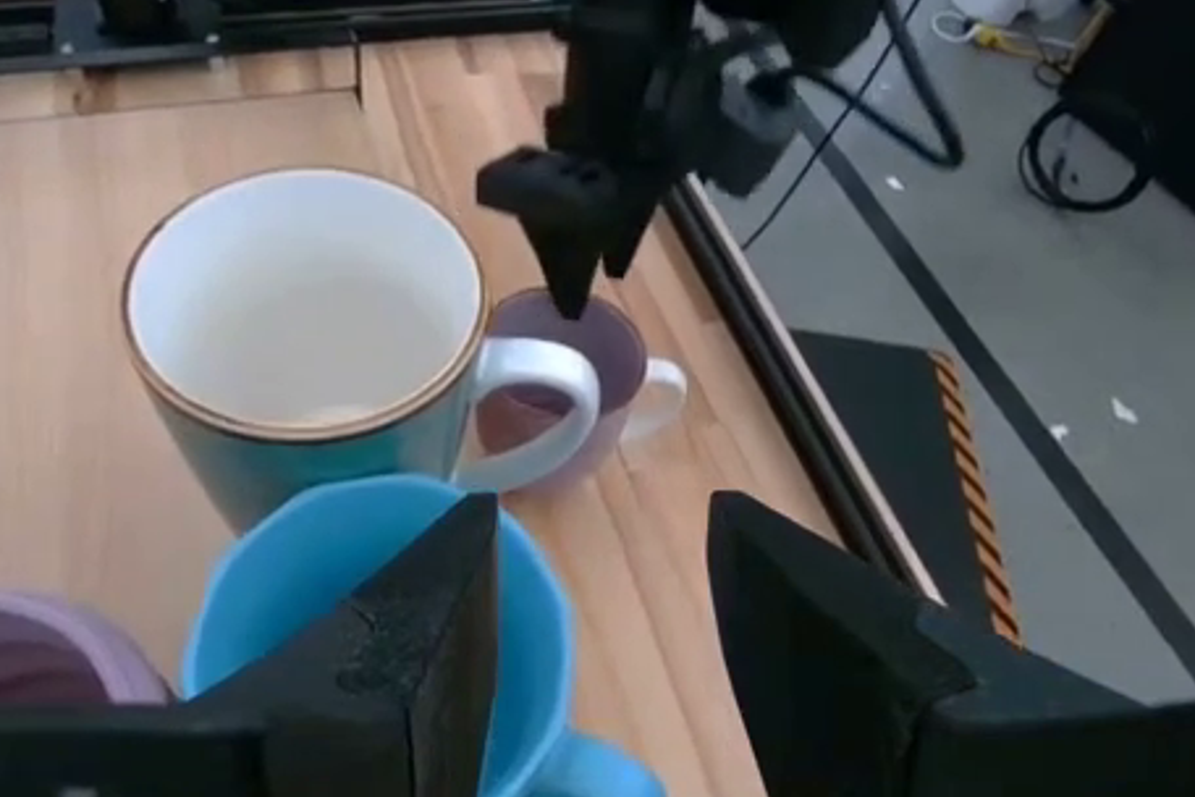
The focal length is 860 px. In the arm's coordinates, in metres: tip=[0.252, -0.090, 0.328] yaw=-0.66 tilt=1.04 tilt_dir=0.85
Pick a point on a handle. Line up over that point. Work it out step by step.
Handle: at (596, 793)
Where the gripper would land: (529, 752)
Offset right in the image ≈ 0.017 m
Offset up in the image ≈ -0.006 m
Image right, in the arm's axes = (cos(yaw), sin(yaw)) = (cos(-0.66), sin(-0.66)) = (0.790, -0.613)
Image up, in the arm's axes = (-sin(yaw), cos(yaw)) = (0.613, 0.790)
Move = offset right × image right + offset up × image up = 0.017 × (0.790, -0.613) + (-0.006) × (0.613, 0.790) = (0.010, -0.015) m
Target = tip + move = (0.252, -0.090) + (0.010, -0.015) = (0.262, -0.105) m
Distance to move = √(0.010² + (-0.015)²) = 0.018 m
Already lined up (within 0.02 m)? 0.018 < 0.02, so yes
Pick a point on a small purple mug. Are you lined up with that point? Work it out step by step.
Small purple mug: at (520, 410)
Where the gripper would land: (529, 752)
Offset right in the image ≈ 0.007 m
Offset up in the image ≈ 0.192 m
Image right, in the arm's axes = (cos(yaw), sin(yaw)) = (cos(-0.66), sin(-0.66)) = (0.790, -0.613)
Image up, in the arm's axes = (-sin(yaw), cos(yaw)) = (0.613, 0.790)
Move = offset right × image right + offset up × image up = 0.007 × (0.790, -0.613) + 0.192 × (0.613, 0.790) = (0.123, 0.147) m
Target = tip + move = (0.252, -0.090) + (0.123, 0.147) = (0.375, 0.057) m
Distance to move = √(0.123² + 0.147²) = 0.192 m
Lined up (within 0.02 m)? 0.192 ≥ 0.02, so no
